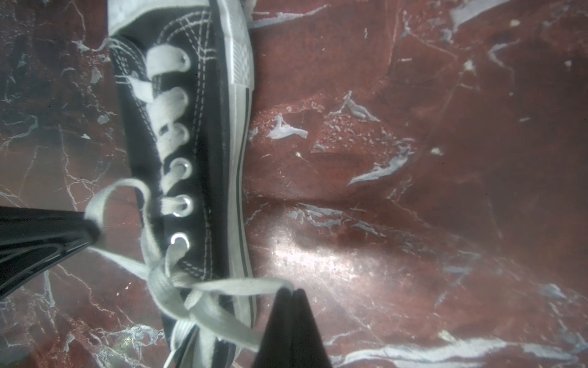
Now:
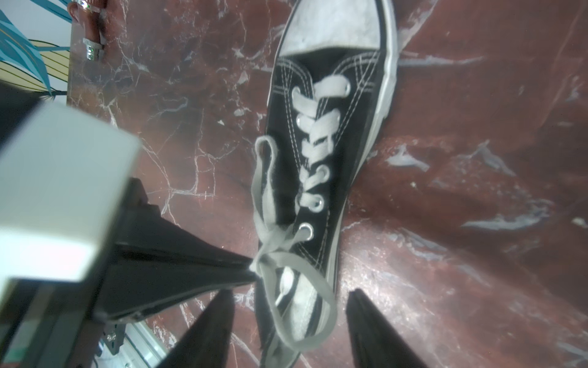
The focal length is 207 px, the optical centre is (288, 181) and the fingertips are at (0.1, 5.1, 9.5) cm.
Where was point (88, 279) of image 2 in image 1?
out of view
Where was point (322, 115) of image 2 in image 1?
[156, 98]
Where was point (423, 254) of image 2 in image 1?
[323, 223]
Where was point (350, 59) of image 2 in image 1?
[173, 22]
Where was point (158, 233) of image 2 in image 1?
out of view
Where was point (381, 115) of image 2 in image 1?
[240, 85]
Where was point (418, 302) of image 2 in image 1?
[330, 273]
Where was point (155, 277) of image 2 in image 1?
out of view
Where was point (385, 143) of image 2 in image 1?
[262, 118]
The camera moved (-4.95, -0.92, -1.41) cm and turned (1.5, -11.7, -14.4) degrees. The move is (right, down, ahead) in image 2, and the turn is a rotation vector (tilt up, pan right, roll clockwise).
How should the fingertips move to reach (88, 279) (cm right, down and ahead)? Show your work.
Same point in image 1: out of view, so can't triangulate
Estimated depth ~ 8.9 cm
Right of the camera ~ -8.6 cm
Down from the camera ~ 3.9 cm
Offset = (right, down, depth) - fingertips = (-8.6, 3.9, 8.9) - (0.1, 5.1, 9.5) = (-8.7, -1.2, -0.6) cm
Between the fingers? no
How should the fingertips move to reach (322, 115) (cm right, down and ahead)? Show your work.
Same point in image 1: (156, 98)
Lens distortion: small
Corrected for the turn = (156, 98) rotated by (-1.5, 11.7, 14.4) degrees = (231, 89)
Disparity in x = 231 - 322 = -91 px
Pixels from centre = 231 - 288 = -57 px
Depth = (focal length * move right - pixels from centre * move ahead) / disparity = (207 * (-4.95) - (-57) * (-1.41)) / (-91) = (-1024.65 - 80.37) / (-91) = -1105.02 / (-91) = 12.1 cm
Right of the camera ~ 1.9 cm
Down from the camera ~ -3.6 cm
Offset = (right, down, depth) - fingertips = (1.9, -3.6, 12.1) - (0.1, 5.1, 9.5) = (1.8, -8.7, 2.6) cm
Between the fingers? no
